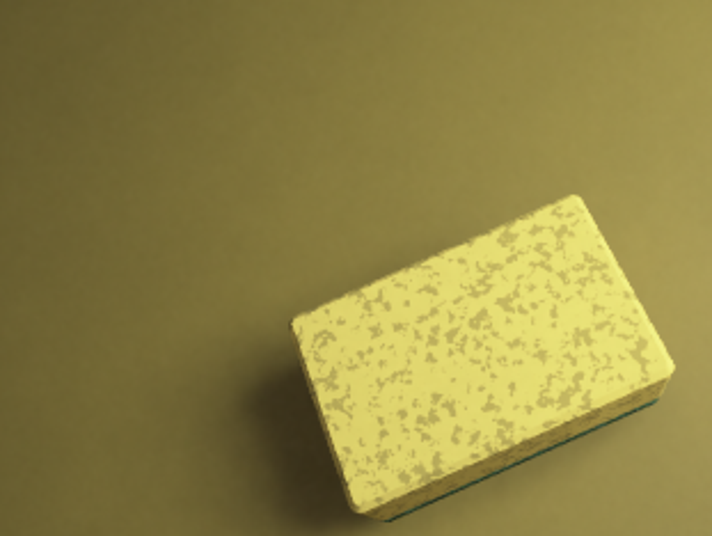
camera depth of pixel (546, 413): 18.4 cm
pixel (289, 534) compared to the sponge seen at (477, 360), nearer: the sponge seen at (477, 360)
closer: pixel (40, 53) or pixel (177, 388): pixel (177, 388)
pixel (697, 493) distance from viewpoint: 19.5 cm
